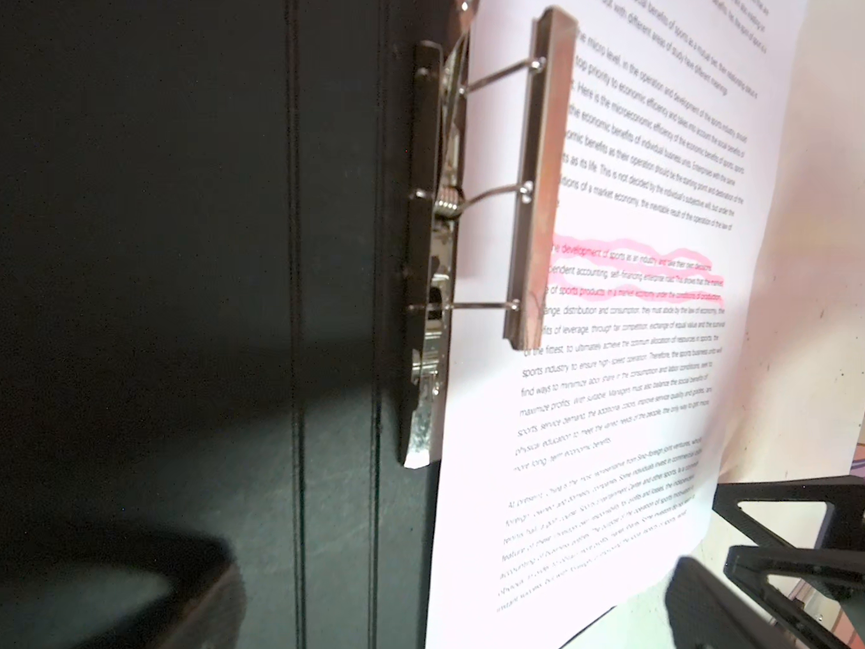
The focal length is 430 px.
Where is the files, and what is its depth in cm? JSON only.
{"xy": [625, 400], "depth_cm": 18.9}
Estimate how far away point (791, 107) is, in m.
0.238
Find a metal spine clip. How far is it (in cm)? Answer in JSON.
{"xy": [539, 181], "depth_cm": 10.0}
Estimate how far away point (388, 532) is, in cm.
12.3
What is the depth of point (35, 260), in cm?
6.9
